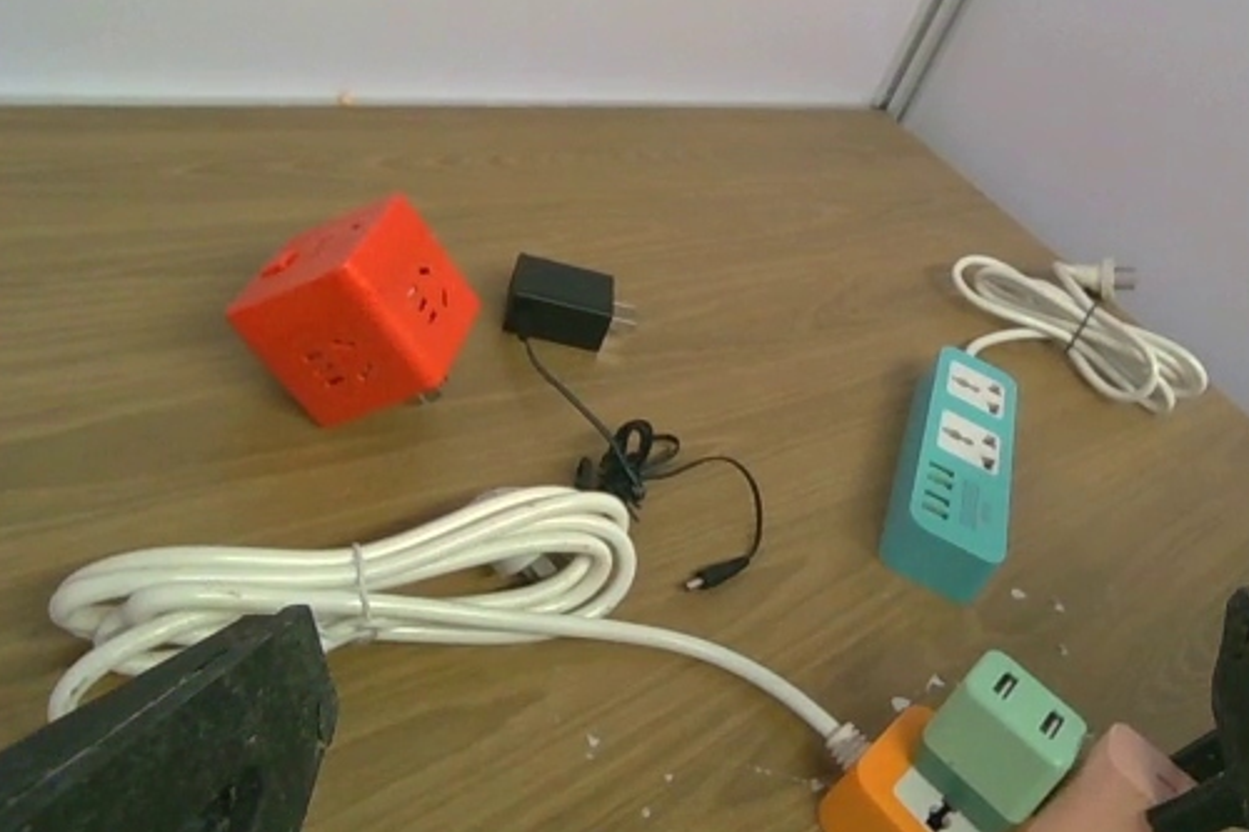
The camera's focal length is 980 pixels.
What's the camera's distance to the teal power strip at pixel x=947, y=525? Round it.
Close to 0.44 metres.
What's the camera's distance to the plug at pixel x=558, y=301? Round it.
Close to 0.47 metres.
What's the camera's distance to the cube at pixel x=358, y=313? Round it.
Close to 0.35 metres.
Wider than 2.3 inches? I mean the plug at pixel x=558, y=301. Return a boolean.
false
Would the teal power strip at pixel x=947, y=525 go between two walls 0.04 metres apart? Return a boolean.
false
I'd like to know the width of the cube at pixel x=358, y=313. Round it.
Looks like 0.08 metres.
